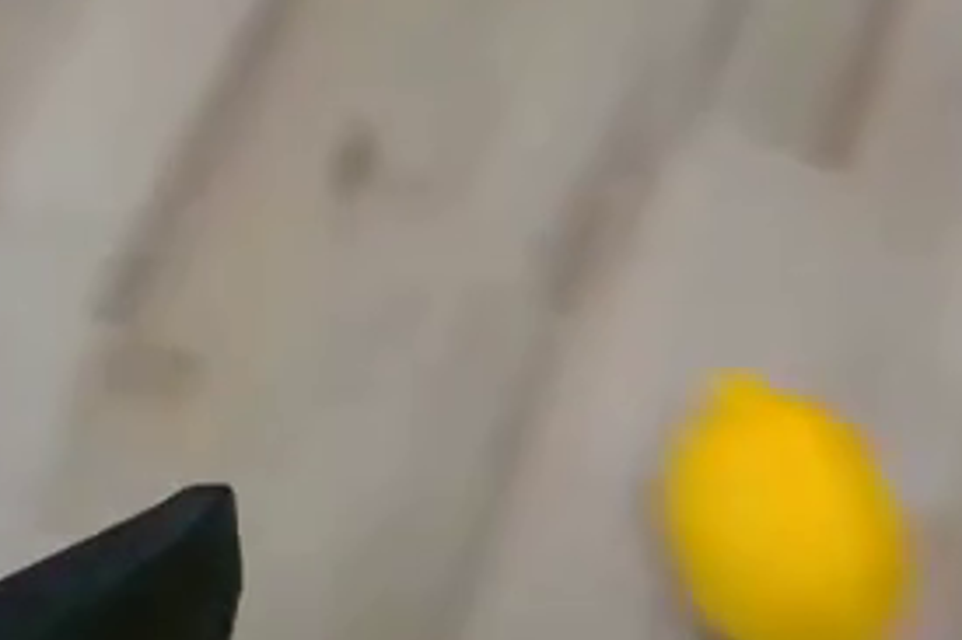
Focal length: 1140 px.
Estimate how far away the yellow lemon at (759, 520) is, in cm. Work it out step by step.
Real span: about 5.8 cm
Edge pixels: (664, 478), (910, 587)
Span in the image = sqrt((910 - 664)^2 + (587 - 478)^2) = 269 px
Distance from the camera = focal length * real span / span in the image = 1140 * 5.8 / 269 = 24.6 cm
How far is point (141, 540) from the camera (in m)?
0.091
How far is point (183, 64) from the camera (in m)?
0.324
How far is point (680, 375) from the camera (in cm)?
29.5
